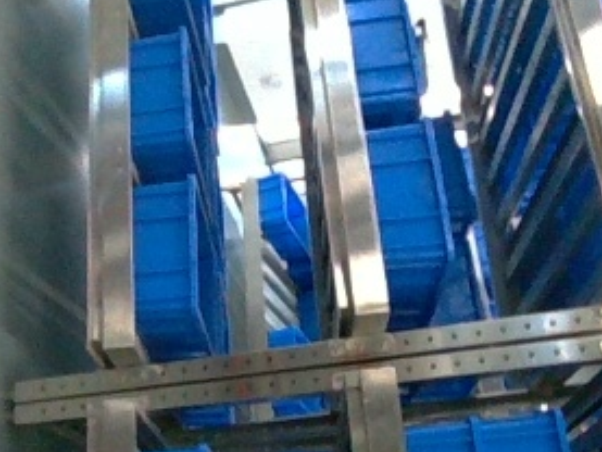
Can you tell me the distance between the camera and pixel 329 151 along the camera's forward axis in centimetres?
178.5

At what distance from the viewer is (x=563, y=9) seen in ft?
6.490

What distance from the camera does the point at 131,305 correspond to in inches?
72.55

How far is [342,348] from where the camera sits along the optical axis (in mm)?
1842

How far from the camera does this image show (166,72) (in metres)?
2.121

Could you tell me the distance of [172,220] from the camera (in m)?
1.962
